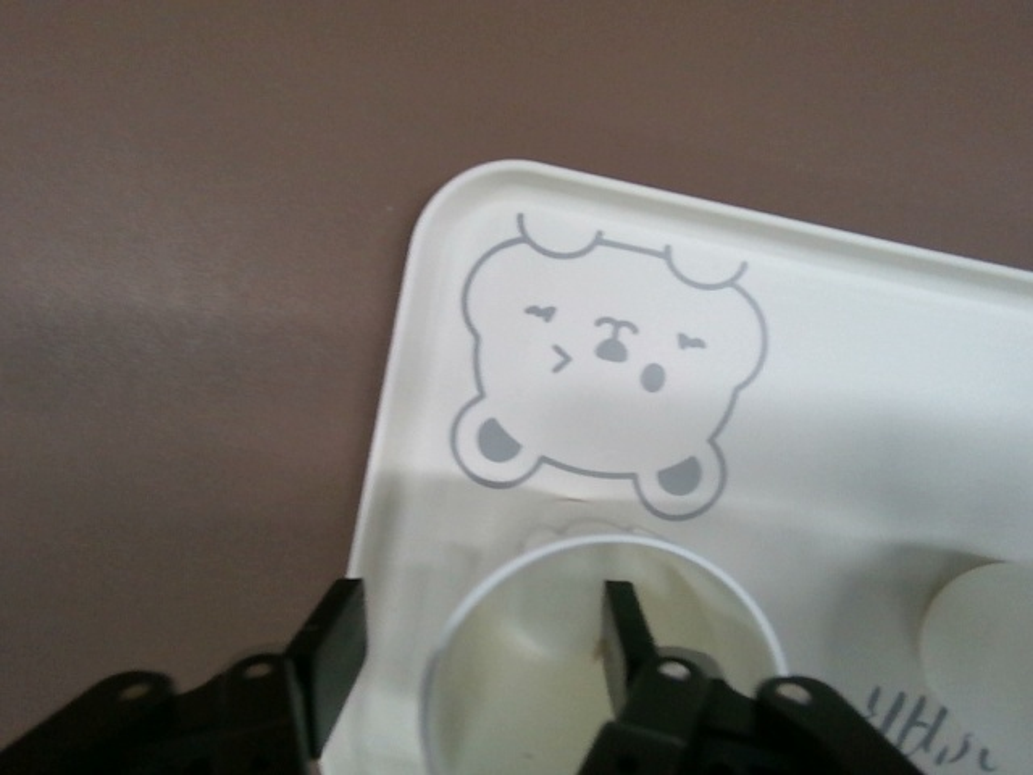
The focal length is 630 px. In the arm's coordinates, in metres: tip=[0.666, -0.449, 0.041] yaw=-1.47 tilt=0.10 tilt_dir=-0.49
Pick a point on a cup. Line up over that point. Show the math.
Cup: pixel (514, 703)
Going straight down, the gripper lands at: (483, 598)
Gap right in the image ≈ 0.008 m
Gap up in the image ≈ -0.029 m
Image right, in the arm's axes = (cos(yaw), sin(yaw)) = (cos(-1.47), sin(-1.47)) = (0.101, -0.995)
Image up, in the arm's axes = (-sin(yaw), cos(yaw)) = (0.995, 0.101)
Move = gap right × image right + gap up × image up = 0.008 × (0.101, -0.995) + (-0.029) × (0.995, 0.101) = (-0.028, -0.011) m
New position = tip + move = (0.666, -0.449) + (-0.028, -0.011) = (0.638, -0.460) m
Distance to move = √((-0.028)² + (-0.011)²) = 0.030 m
Lined up before the move (within 0.02 m)? 0.030 ≥ 0.02, so no
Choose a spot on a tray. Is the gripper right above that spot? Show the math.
Tray: pixel (786, 399)
Going straight down, the gripper lands at: (483, 598)
Gap right in the image ≈ 0.103 m
Gap up in the image ≈ 0.058 m
Image right, in the arm's axes = (cos(yaw), sin(yaw)) = (cos(-1.47), sin(-1.47)) = (0.101, -0.995)
Image up, in the arm's axes = (-sin(yaw), cos(yaw)) = (0.995, 0.101)
Move = gap right × image right + gap up × image up = 0.103 × (0.101, -0.995) + 0.058 × (0.995, 0.101) = (0.068, -0.097) m
New position = tip + move = (0.666, -0.449) + (0.068, -0.097) = (0.734, -0.546) m
Distance to move = √(0.068² + (-0.097)²) = 0.118 m
Lined up (within 0.02 m)? 0.118 ≥ 0.02, so no
